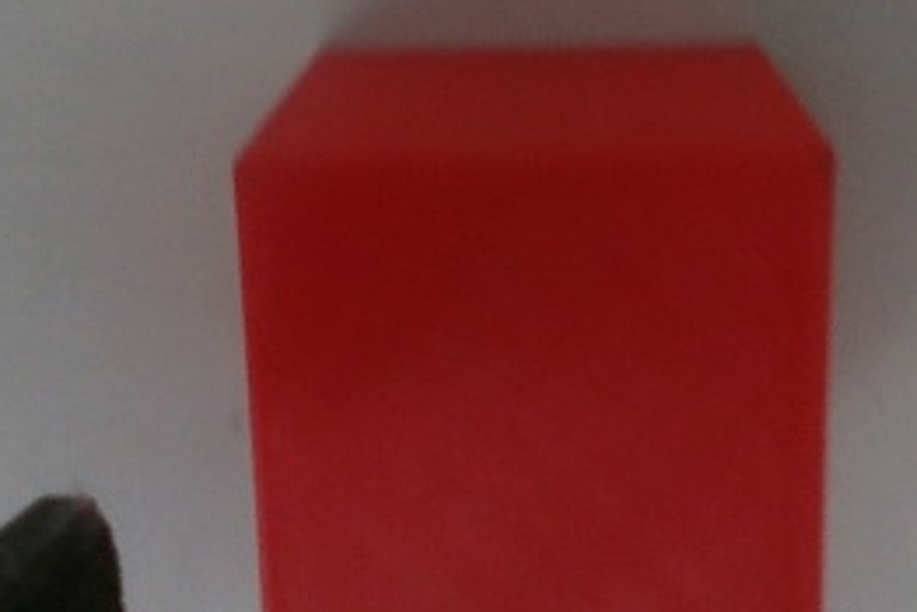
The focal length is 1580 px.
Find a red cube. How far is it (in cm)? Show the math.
Pixel: (540, 372)
Endpoints: (248, 376), (826, 369)
Size in the image = sqrt((826 - 248)^2 + (376 - 369)^2) = 578 px
True size ≈ 5.1 cm
Depth = focal length * true size / size in the image = 1580 * 5.1 / 578 = 13.9 cm
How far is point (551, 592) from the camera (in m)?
0.144
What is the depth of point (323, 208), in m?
0.135
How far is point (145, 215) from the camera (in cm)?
18.1
